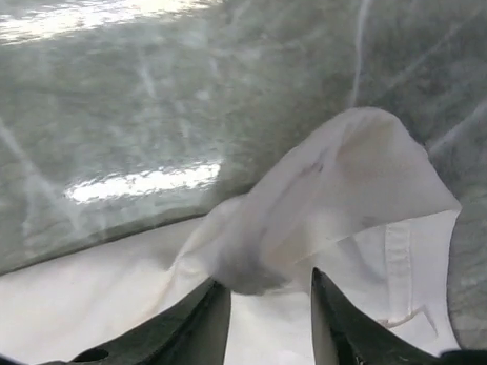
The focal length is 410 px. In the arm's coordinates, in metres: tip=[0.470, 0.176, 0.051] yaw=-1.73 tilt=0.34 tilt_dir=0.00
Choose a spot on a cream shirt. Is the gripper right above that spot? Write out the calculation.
Cream shirt: pixel (344, 179)
Spot straight below the gripper: (273, 256)
Error right in the image ~ 0.026 m
Error up in the image ~ 0.028 m
Image right, in the arm's axes = (cos(yaw), sin(yaw)) = (cos(-1.73), sin(-1.73)) = (-0.159, -0.987)
Image up, in the arm's axes = (-sin(yaw), cos(yaw)) = (0.987, -0.159)
Move = error right * image right + error up * image up = 0.026 * (-0.159, -0.987) + 0.028 * (0.987, -0.159) = (0.024, -0.030) m
New position = tip + move = (0.470, 0.176) + (0.024, -0.030) = (0.494, 0.146) m
Length of the move = sqrt(0.024**2 + (-0.030)**2) = 0.038 m
Lined up (within 0.02 m)? 0.038 >= 0.02, so no
